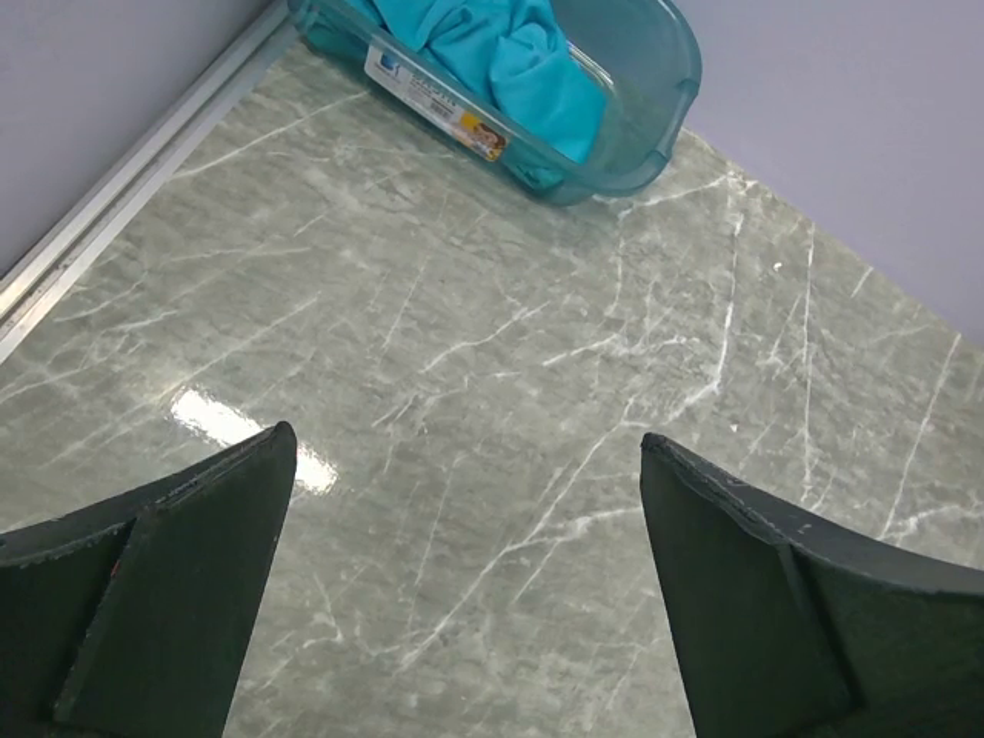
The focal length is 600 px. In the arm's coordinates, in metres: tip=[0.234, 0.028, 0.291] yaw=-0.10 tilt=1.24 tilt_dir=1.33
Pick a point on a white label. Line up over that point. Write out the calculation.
White label: at (408, 85)
Going straight down, the gripper lands at: (319, 526)
Gap right in the picture ≈ 0.025 m
Gap up in the picture ≈ 0.332 m
Picture right, in the arm's axes = (cos(yaw), sin(yaw)) = (cos(-0.10), sin(-0.10)) = (0.995, -0.100)
Picture up, in the arm's axes = (-sin(yaw), cos(yaw)) = (0.100, 0.995)
Move = gap right × picture right + gap up × picture up = 0.025 × (0.995, -0.100) + 0.332 × (0.100, 0.995) = (0.058, 0.328) m
Target = tip + move = (0.234, 0.028) + (0.058, 0.328) = (0.292, 0.356) m
Length of the move = √(0.058² + 0.328²) = 0.333 m
Lined up before the move (within 0.02 m)? 0.333 ≥ 0.02, so no
